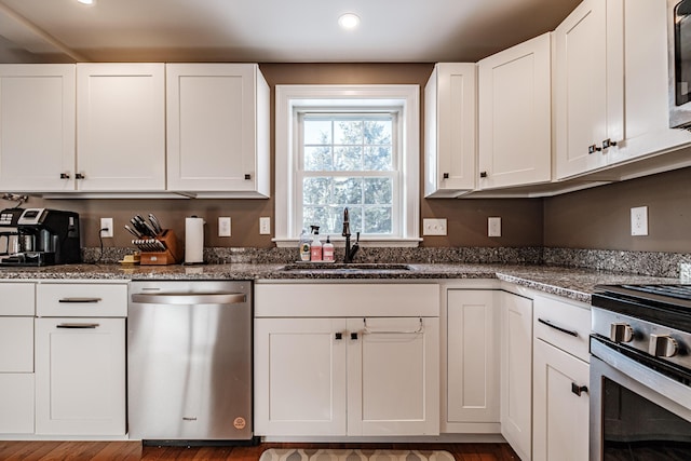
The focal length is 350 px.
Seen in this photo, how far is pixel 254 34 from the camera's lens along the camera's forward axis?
2.08 m

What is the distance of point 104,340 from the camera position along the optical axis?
1775mm

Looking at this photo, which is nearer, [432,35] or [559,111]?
[559,111]

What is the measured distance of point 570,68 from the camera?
1.63 m

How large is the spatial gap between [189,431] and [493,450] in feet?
5.14

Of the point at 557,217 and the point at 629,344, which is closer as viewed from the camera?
the point at 629,344

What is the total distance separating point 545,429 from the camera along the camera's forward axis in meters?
1.40

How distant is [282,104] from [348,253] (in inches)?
44.1

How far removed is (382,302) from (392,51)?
5.28 feet

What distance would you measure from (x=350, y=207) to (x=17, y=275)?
1923mm

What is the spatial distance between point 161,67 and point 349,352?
6.44 ft

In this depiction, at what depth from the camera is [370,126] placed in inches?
102

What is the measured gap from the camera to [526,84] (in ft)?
6.07

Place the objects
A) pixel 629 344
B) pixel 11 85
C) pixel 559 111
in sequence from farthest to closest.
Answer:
pixel 11 85 > pixel 559 111 > pixel 629 344

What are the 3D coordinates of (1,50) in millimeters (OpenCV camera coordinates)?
(-2174, -1140, 2207)

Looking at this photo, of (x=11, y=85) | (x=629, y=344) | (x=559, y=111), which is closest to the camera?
(x=629, y=344)

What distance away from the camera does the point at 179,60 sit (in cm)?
239

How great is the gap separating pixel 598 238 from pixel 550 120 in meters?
0.70

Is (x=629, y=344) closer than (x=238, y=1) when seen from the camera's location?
Yes

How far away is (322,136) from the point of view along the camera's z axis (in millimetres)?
2590

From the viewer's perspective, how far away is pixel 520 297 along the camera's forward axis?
159 centimetres

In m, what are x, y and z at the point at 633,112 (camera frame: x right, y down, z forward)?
(1.04, -0.43, 1.26)

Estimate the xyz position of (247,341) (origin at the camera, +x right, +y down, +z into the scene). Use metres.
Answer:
(-0.49, 0.56, 1.76)
